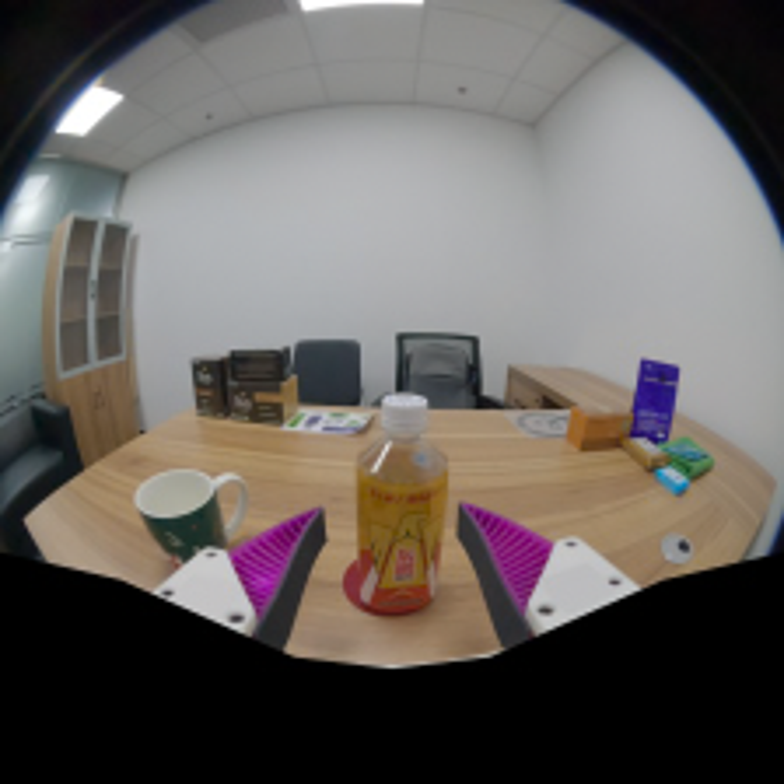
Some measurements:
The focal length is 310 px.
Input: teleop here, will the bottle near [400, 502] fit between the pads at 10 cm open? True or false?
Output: True
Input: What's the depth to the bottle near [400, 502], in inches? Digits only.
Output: 6.6
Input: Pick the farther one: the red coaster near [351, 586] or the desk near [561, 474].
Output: desk
